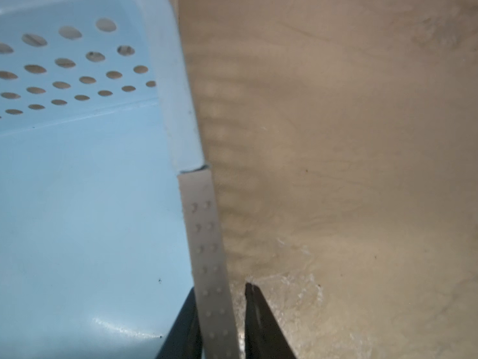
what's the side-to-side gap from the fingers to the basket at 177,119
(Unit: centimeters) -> 1.7 to the left
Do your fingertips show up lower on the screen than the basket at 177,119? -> yes
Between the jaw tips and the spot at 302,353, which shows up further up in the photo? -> the jaw tips
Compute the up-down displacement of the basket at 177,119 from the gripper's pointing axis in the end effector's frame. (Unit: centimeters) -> 7.1 up
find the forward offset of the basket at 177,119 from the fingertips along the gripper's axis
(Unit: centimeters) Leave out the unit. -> 1.0
